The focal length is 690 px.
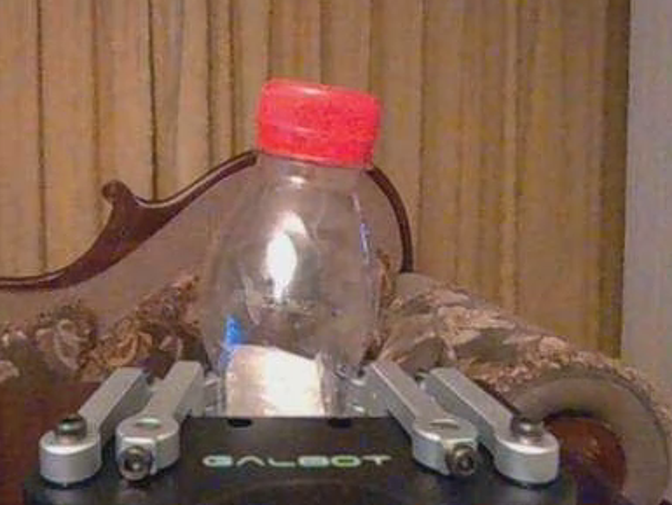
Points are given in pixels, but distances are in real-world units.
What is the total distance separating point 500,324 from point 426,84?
4.406 ft

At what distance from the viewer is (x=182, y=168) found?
2.309 metres

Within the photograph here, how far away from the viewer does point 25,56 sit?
215.5 cm

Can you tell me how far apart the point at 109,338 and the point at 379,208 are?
0.796m

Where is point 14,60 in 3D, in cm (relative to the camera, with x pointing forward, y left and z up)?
(215.0, 108.6, 65.1)

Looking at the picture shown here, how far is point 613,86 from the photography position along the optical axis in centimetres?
259.5

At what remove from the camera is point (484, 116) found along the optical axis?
2521 mm

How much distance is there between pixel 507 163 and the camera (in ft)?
8.358

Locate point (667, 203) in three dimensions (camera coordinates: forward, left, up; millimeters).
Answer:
(2034, -916, 142)

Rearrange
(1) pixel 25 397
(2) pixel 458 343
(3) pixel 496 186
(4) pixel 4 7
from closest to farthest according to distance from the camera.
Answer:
(1) pixel 25 397, (2) pixel 458 343, (4) pixel 4 7, (3) pixel 496 186

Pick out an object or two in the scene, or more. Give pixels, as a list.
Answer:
- clear plastic bottle (288, 268)

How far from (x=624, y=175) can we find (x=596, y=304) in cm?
48.7

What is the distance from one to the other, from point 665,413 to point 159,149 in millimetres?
1707

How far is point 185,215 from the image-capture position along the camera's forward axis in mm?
1821

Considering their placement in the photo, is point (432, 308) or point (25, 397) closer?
point (25, 397)

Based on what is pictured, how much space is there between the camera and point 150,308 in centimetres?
158.9

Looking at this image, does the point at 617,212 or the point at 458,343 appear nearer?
the point at 458,343

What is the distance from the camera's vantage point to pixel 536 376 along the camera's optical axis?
1.097 m
